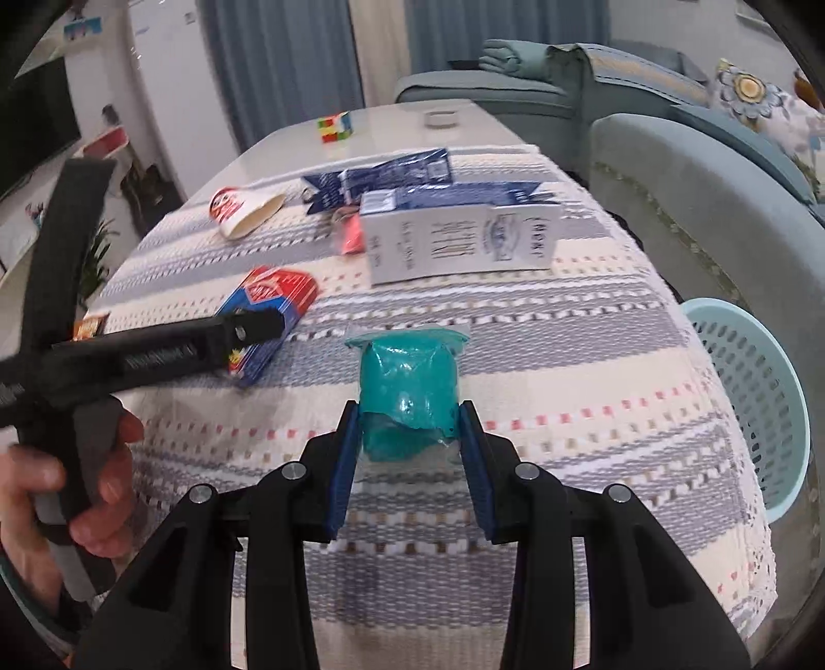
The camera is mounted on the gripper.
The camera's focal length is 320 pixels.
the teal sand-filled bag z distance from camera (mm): 119
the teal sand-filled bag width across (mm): 39
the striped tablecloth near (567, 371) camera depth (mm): 160
